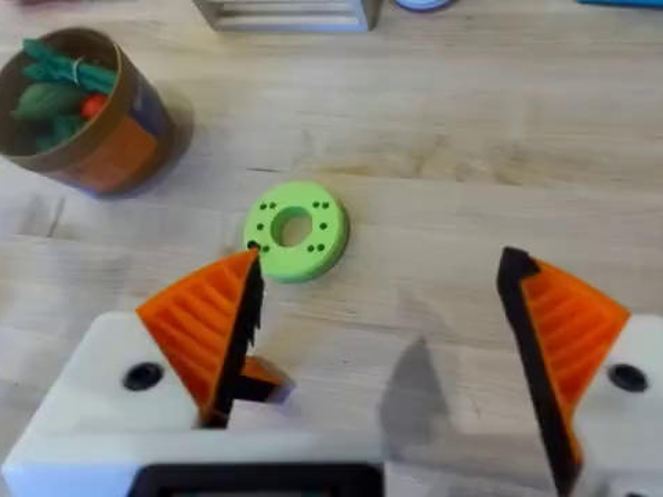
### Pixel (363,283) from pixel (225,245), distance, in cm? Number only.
13.6

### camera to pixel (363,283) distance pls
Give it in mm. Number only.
415

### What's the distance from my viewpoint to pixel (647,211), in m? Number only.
0.368

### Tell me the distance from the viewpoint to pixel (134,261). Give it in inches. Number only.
19.2

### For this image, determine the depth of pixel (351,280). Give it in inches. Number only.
16.5

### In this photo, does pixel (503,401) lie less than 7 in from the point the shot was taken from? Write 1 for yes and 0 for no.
0

